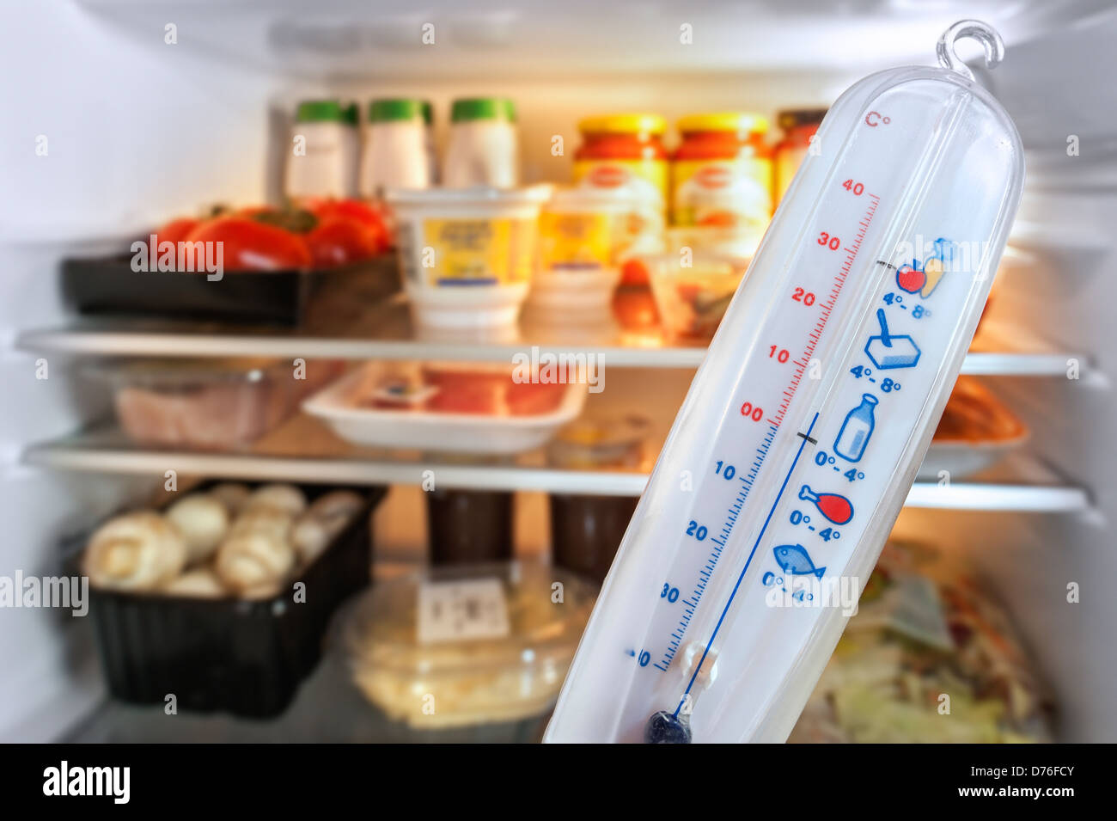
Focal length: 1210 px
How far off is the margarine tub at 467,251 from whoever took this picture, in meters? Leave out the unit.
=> 0.703
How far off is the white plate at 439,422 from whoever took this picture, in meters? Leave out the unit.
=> 0.703
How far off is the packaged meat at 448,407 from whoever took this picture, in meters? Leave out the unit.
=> 0.730
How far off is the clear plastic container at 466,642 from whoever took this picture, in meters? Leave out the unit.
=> 0.741
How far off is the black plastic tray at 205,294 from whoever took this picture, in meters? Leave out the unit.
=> 0.692
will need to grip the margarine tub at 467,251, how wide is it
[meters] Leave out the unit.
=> 0.096
